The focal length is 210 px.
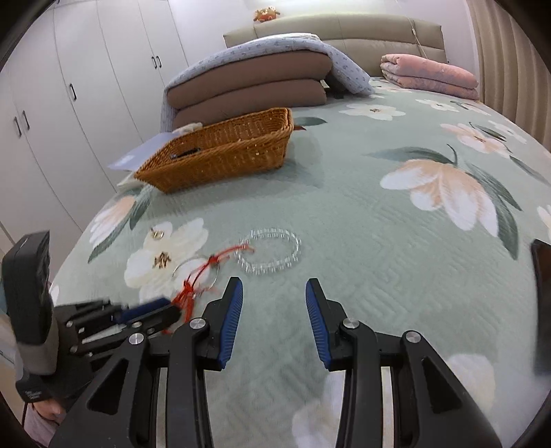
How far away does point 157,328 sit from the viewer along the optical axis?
13.9 cm

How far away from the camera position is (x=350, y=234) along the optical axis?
194 mm

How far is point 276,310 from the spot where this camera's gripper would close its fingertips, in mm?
39

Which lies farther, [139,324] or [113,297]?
[113,297]

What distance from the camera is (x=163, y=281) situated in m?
0.204

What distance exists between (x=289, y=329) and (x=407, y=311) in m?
0.092

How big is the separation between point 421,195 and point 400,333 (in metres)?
0.169

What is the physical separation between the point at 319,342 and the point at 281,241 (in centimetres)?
13.1

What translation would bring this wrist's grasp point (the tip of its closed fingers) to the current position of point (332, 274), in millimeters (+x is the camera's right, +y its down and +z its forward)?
(47, 1, 39)

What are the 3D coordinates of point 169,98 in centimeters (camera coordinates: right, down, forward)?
(-41.3, -51.9, 64.3)

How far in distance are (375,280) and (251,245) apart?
0.124m

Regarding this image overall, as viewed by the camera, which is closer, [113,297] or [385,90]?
[113,297]

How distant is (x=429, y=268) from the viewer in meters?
0.145

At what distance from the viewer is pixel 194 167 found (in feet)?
0.986

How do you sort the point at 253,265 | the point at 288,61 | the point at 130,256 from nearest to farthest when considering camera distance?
1. the point at 253,265
2. the point at 130,256
3. the point at 288,61

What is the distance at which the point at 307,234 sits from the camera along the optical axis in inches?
8.13

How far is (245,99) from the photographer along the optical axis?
631mm

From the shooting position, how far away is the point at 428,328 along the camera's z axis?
0.368 ft

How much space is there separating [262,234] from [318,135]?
0.915ft

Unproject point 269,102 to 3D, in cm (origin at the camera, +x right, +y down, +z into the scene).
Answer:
(-1.7, -43.5, 63.0)

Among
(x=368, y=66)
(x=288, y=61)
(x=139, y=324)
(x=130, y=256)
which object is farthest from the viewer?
(x=368, y=66)

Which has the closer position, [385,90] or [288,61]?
[288,61]

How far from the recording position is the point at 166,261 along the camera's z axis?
0.226 metres

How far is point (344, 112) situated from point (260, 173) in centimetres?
36.7

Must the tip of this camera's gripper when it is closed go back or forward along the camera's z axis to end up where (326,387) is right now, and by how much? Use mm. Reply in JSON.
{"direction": "back", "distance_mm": 22}

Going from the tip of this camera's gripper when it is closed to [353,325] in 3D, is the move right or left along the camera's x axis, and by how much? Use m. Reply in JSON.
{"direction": "right", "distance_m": 0.032}

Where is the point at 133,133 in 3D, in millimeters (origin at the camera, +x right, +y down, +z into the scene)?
(-982, -670, 1126)
